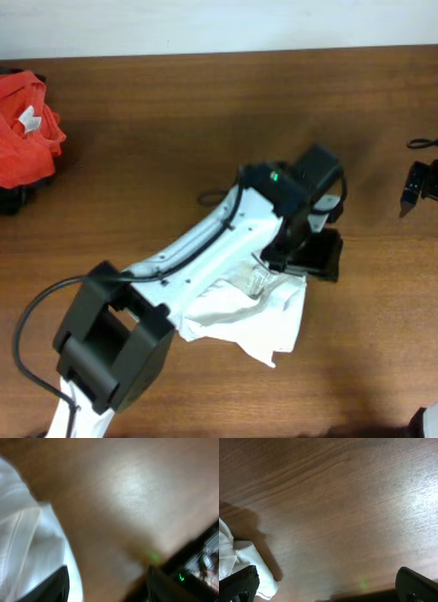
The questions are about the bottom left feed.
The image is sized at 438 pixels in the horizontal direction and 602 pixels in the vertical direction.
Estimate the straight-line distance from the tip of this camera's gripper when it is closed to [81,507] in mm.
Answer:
98

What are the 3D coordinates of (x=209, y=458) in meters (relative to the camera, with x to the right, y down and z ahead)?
(0.173, -0.106, 0.254)

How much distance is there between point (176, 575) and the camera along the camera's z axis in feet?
1.00

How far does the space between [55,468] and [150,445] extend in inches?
4.76

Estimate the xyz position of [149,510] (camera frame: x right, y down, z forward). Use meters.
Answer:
(0.063, -0.015, 0.232)

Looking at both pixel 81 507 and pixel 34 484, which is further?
pixel 81 507

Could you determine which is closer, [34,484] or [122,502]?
[34,484]

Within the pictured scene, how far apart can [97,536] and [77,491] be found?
0.07 m

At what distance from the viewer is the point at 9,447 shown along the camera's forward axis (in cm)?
12.2

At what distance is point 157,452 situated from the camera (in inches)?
7.75

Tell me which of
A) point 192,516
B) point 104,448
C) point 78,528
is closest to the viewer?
point 104,448

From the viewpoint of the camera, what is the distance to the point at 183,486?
9.82 inches

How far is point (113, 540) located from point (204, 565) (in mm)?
260

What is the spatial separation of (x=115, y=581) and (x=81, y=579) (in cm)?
6.9

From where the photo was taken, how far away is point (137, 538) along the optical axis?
0.802 ft

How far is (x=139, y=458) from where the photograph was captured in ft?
0.61

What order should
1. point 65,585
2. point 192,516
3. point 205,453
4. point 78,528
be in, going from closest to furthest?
1. point 65,585
2. point 78,528
3. point 205,453
4. point 192,516

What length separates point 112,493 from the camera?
18.7 centimetres

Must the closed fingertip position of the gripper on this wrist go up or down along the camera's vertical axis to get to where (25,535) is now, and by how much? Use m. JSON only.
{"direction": "up", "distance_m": 0.021}

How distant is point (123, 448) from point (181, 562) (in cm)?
27.1

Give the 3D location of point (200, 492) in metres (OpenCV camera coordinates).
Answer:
(0.174, -0.053, 0.281)

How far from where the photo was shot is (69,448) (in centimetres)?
14.4

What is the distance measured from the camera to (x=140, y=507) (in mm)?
221

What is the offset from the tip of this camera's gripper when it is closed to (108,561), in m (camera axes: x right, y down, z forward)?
(0.000, 0.032, 0.138)

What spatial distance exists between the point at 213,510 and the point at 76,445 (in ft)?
1.09

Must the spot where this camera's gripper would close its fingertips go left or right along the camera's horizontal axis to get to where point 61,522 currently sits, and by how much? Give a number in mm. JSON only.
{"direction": "left", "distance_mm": 54}

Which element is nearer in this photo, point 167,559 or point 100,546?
point 100,546
